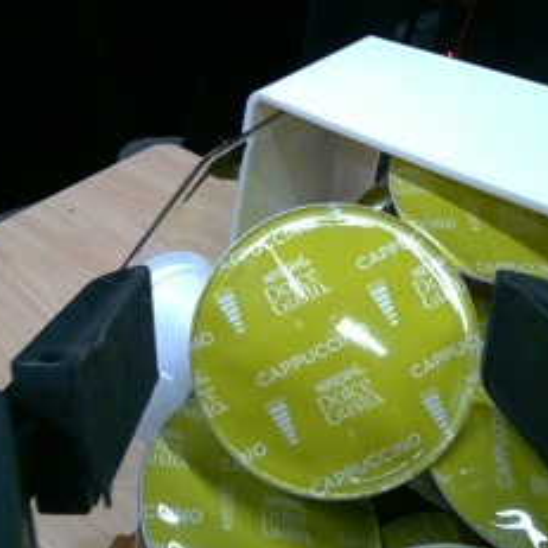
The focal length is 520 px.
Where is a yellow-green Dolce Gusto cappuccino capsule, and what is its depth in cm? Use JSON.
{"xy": [335, 357], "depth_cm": 9.3}
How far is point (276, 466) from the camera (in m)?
0.09
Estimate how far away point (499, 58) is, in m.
1.53
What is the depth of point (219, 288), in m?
0.09
